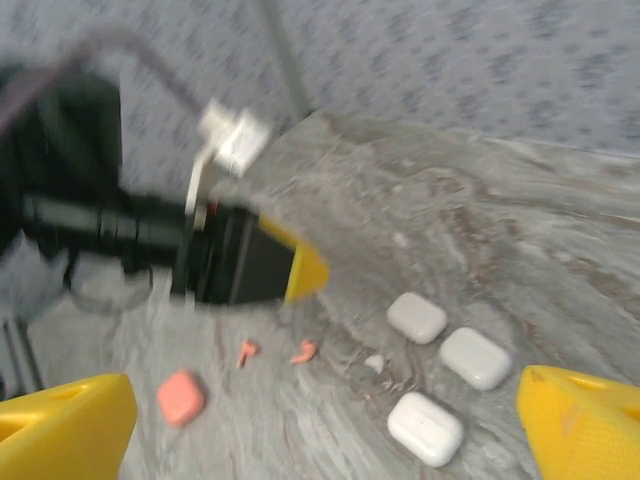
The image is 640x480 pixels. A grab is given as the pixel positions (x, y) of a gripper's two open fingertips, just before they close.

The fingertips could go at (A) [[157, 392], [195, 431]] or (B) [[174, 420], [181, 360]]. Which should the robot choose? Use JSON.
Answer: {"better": "A", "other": "finger_hits_object"}

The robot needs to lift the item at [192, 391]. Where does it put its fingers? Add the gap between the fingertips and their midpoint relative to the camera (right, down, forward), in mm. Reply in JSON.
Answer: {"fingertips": [[159, 421], [207, 380]], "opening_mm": 64, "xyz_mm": [-153, 179, 434]}

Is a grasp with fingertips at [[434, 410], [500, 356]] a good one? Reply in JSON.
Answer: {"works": false, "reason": "blocked"}

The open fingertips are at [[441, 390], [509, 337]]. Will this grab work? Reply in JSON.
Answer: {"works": true}

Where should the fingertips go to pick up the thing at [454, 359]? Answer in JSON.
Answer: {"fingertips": [[451, 385], [497, 340]]}

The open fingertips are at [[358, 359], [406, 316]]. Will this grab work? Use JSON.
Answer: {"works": false, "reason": "finger_hits_object"}

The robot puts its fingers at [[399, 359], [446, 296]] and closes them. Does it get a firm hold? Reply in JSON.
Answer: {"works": true}

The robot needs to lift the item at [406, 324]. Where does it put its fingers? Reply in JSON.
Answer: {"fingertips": [[398, 343], [436, 302]]}

